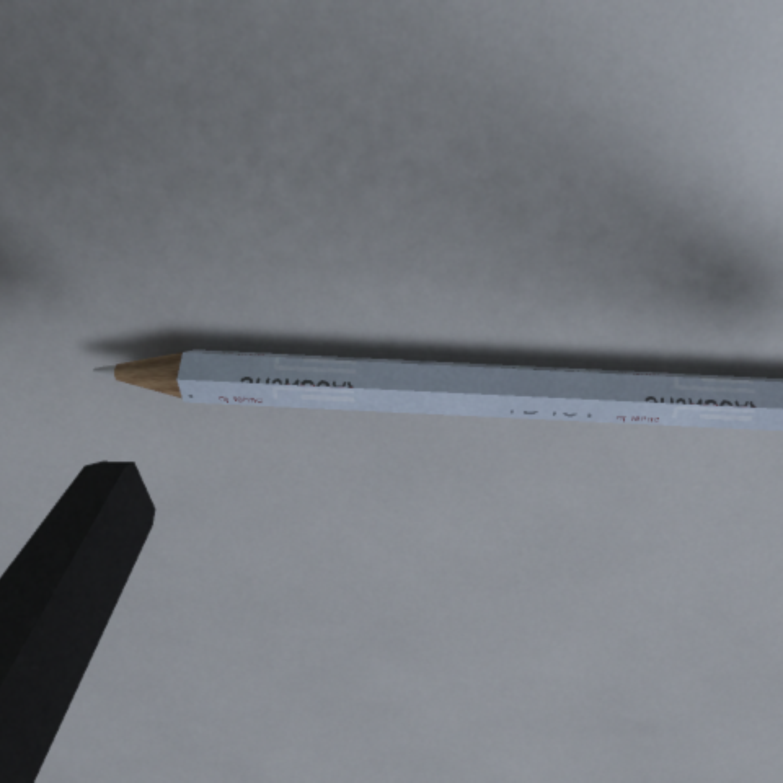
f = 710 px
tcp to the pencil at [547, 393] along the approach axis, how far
Roughly 2.5 centimeters.

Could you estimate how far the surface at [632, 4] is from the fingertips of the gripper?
Roughly 6.0 centimeters.

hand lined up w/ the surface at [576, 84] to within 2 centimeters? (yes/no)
No.

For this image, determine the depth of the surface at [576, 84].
Roughly 9.2 centimeters.

